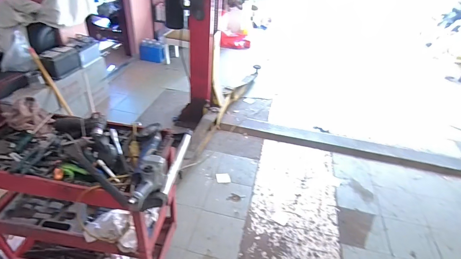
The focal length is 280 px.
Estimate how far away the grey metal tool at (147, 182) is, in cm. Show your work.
Edge pixels: (153, 154), (139, 210)
Actual size across the view: about 18.1 cm
Apparent size = sqrt((153 - 139)^2 + (210 - 154)^2) = 58 px
Distance = focal length * actual size / apparent size = 280 * 18.1 / 58 = 87.4 cm
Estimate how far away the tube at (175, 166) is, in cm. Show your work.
Edge pixels: (190, 131), (164, 193)
Actual size across the view: about 26.0 cm
Apparent size = sqrt((190 - 164)^2 + (193 - 131)^2) = 67 px
Distance = focal length * actual size / apparent size = 280 * 26.0 / 67 = 108.7 cm
